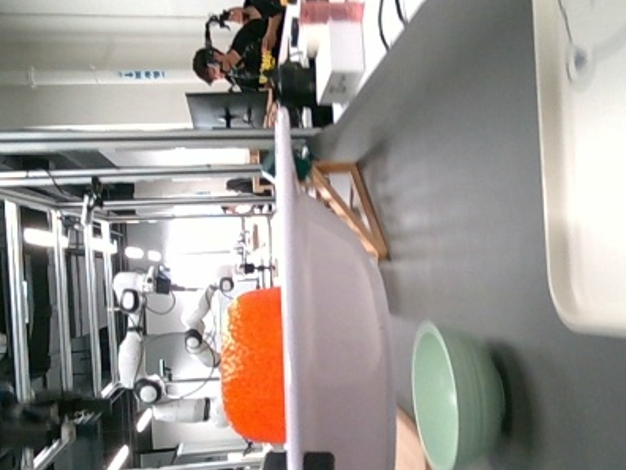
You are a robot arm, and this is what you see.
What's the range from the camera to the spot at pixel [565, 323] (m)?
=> about 0.420 meters
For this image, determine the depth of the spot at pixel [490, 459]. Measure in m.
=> about 0.550 meters
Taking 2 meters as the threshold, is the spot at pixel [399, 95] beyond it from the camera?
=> nope
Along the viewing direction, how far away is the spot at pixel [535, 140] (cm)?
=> about 46.1 centimeters
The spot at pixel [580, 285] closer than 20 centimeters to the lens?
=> nope
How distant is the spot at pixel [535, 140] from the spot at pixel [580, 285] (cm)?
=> about 12.2 centimeters
